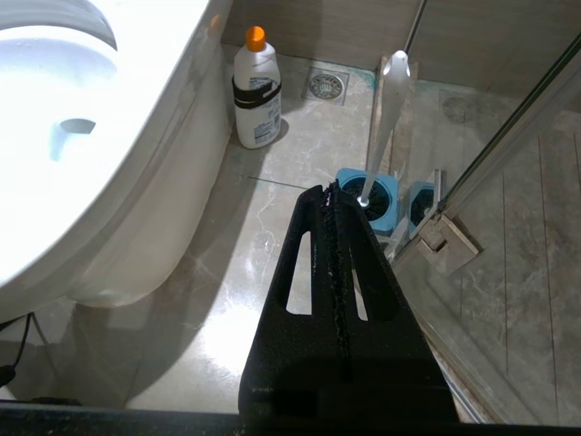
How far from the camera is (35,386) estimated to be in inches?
24.22

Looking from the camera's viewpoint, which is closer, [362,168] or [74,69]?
[74,69]

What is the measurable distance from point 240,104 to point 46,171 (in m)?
0.321

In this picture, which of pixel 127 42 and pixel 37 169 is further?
pixel 37 169

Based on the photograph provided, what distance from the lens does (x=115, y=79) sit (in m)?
0.379

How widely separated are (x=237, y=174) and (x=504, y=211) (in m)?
0.529

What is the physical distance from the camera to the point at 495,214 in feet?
1.145

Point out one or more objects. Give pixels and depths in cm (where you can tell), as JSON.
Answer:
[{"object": "brush", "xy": [384, 132]}, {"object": "orange cap", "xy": [256, 39], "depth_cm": 60.2}]

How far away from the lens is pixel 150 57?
1.285ft

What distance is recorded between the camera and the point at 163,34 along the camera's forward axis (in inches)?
15.92

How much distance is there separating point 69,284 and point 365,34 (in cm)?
74.5

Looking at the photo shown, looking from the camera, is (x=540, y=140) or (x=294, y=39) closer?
(x=540, y=140)

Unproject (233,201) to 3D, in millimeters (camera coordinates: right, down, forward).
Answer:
(-111, -32, 749)

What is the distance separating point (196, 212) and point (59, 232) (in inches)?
16.07

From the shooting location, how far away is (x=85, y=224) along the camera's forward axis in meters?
0.329

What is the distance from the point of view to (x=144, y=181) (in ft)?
1.332

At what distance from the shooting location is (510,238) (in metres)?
0.361

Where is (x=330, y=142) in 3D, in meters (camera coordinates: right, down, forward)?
(0.083, -0.162, 0.831)
